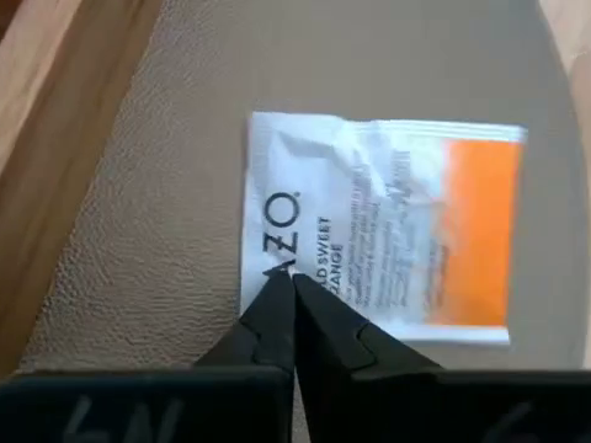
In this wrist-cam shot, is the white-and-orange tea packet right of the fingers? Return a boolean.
True
